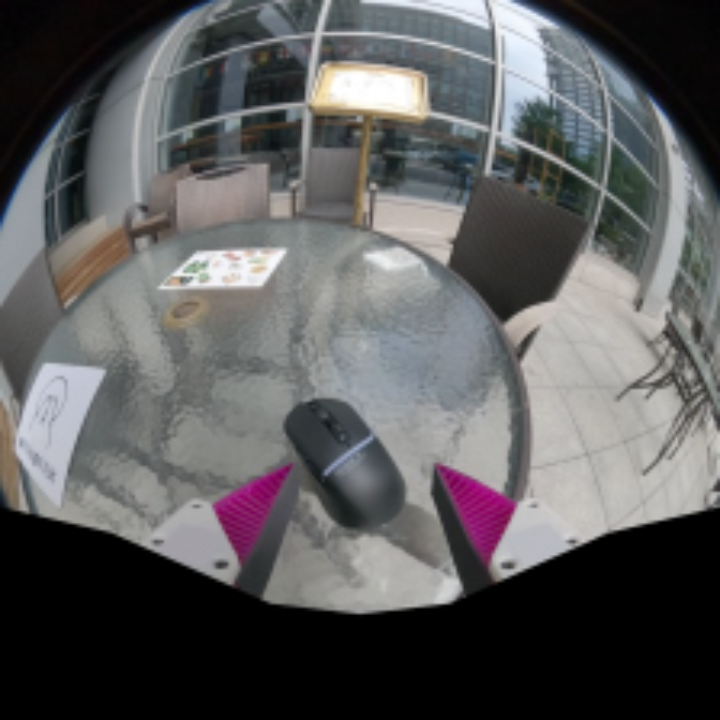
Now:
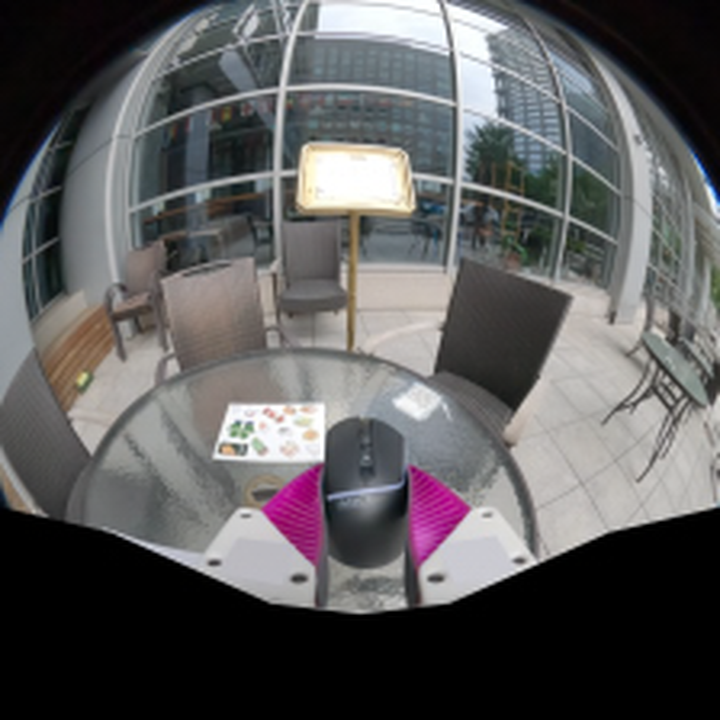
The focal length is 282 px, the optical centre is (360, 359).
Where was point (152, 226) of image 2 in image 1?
[180, 154]
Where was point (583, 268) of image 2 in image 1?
[615, 250]
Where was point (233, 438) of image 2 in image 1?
[183, 273]
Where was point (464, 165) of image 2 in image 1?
[502, 119]
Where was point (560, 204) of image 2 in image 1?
[598, 176]
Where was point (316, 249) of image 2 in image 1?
[341, 173]
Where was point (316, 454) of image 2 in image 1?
[254, 282]
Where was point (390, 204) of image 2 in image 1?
[403, 110]
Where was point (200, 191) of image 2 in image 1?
[231, 118]
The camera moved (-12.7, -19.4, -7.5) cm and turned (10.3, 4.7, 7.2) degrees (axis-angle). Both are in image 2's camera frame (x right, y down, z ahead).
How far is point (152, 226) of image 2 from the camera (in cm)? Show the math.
Match in image 1: (180, 154)
Lens distortion: too large to triangulate
Depth by eye ≈ 232.8 cm
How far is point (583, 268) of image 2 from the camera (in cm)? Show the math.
Match in image 1: (615, 250)
Lens distortion: too large to triangulate
Depth by eye ≈ 326.8 cm
